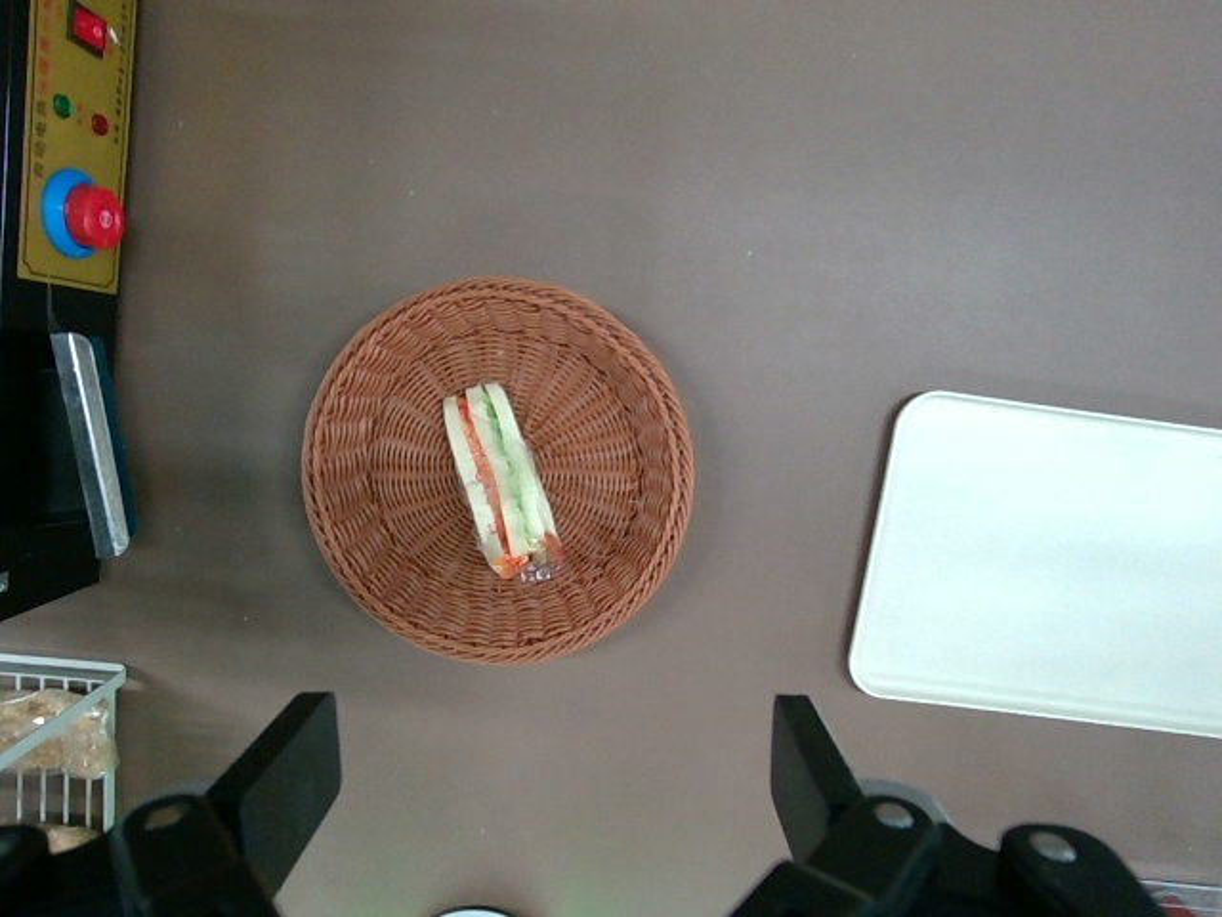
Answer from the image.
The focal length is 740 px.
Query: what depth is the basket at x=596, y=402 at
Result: 23.0 in
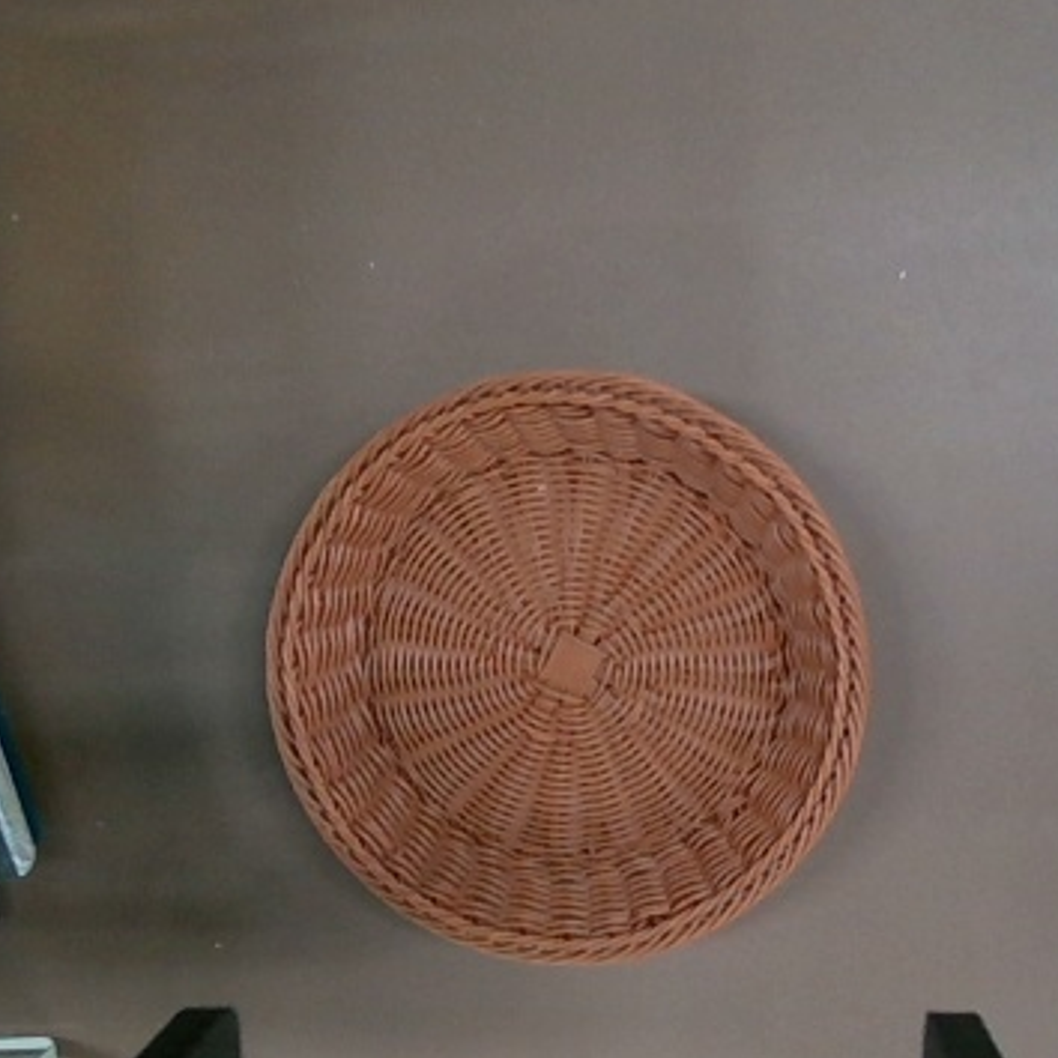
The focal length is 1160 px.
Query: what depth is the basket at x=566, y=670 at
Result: 23.9 in
